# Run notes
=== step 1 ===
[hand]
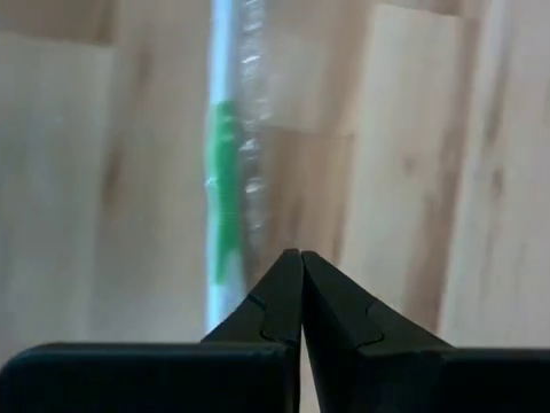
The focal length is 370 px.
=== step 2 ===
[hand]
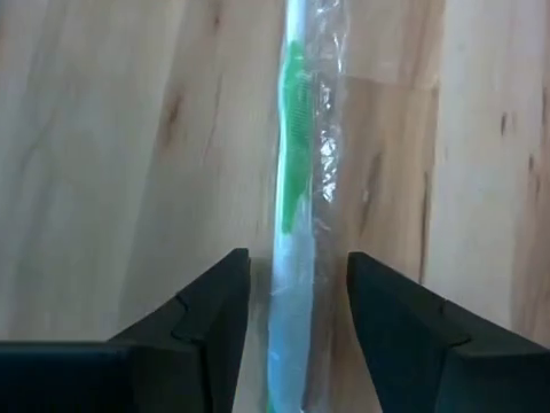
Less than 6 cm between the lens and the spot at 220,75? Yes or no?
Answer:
no
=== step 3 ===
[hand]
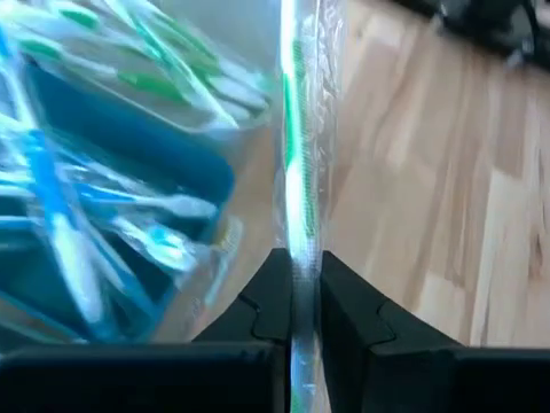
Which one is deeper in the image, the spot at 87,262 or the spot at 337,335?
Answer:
the spot at 87,262
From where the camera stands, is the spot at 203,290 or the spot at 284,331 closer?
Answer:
the spot at 284,331
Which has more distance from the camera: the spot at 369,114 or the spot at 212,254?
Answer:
the spot at 369,114
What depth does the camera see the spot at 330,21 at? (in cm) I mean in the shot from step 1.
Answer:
13.2 cm
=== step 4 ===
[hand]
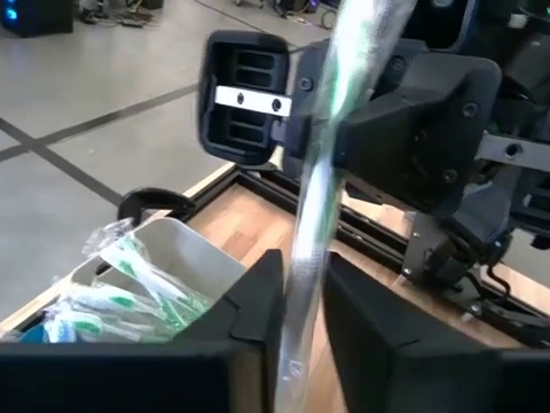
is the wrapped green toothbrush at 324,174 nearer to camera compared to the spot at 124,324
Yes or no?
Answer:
yes
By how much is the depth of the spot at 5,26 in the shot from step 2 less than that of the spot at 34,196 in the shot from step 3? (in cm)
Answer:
8.0 cm
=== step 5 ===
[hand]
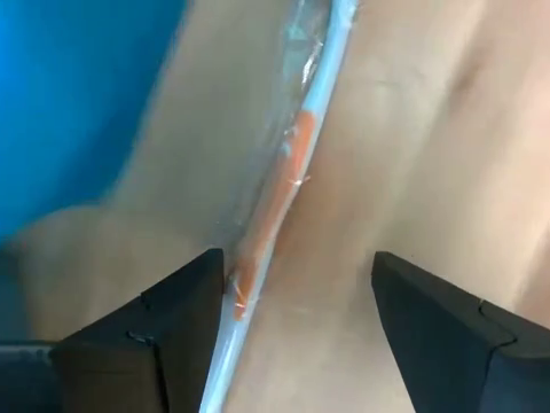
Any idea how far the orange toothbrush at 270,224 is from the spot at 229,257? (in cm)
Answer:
1.5 cm
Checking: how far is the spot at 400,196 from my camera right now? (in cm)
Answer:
10.2 cm
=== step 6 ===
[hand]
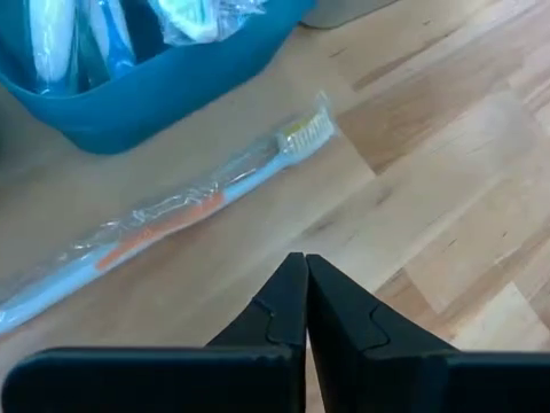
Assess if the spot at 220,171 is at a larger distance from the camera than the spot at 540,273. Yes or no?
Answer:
no
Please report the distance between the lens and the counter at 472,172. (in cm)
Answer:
21.1 cm
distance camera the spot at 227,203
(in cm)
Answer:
17.0 cm
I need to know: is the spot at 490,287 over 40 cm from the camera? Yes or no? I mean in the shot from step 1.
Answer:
no
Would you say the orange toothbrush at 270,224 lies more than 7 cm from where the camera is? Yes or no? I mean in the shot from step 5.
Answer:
yes
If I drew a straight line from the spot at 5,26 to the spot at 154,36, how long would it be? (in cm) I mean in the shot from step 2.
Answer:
4.7 cm
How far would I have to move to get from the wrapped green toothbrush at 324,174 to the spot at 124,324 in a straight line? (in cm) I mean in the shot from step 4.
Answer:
28.5 cm
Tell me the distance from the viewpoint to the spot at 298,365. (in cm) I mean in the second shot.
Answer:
10.3 cm
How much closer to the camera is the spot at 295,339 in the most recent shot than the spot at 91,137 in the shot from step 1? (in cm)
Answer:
6.1 cm
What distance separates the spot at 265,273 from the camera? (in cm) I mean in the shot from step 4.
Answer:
8.8 cm
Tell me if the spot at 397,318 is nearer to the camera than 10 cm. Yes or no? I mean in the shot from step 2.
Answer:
yes
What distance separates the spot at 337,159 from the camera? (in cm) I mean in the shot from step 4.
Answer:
10.4 cm
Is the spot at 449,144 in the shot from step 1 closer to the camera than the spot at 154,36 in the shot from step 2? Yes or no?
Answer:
no
